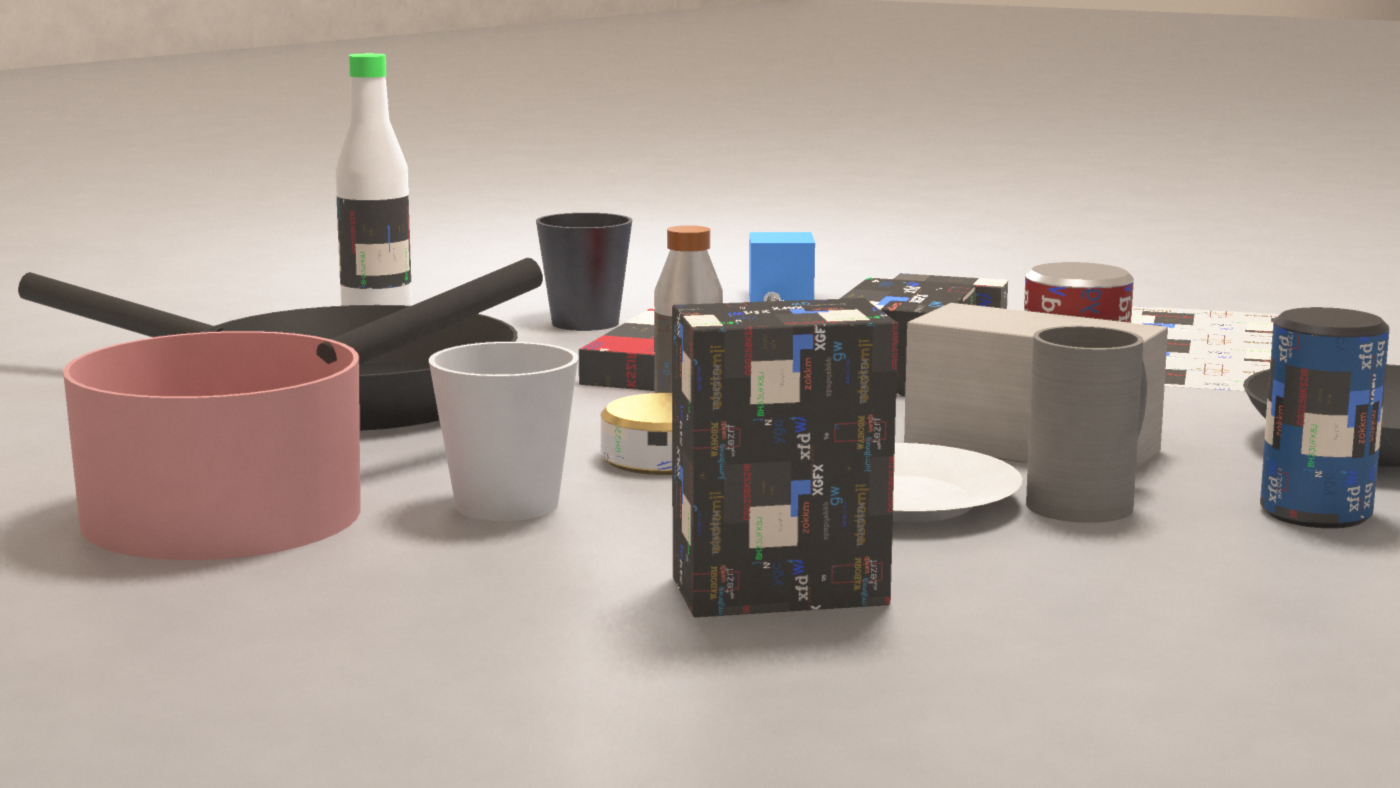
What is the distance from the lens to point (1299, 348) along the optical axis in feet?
3.870

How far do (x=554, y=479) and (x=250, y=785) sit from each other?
0.394 metres

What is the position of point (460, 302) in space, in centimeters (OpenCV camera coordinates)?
(-15.5, -5.9, 131.0)

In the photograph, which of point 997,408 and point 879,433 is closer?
point 879,433

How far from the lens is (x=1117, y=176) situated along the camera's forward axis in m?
2.627

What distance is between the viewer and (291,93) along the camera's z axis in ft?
11.867

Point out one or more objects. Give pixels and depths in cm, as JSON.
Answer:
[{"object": "cube", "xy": [781, 265], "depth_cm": 181.4}, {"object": "bottle", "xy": [372, 196], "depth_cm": 167.1}]

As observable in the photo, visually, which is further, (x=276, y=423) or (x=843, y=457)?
(x=276, y=423)

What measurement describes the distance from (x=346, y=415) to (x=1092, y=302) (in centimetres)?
51.5

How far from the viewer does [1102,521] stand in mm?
1210

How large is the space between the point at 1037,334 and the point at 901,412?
0.819 feet

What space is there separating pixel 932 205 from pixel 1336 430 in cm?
123.6

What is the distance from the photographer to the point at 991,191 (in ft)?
8.193

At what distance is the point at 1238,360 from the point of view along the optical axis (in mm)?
1619

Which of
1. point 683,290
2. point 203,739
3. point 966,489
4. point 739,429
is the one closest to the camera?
point 203,739

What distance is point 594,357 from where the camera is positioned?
1.526 m

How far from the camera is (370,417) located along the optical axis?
4.595 feet

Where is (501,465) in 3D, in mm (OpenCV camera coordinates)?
(-117, 42, 1196)
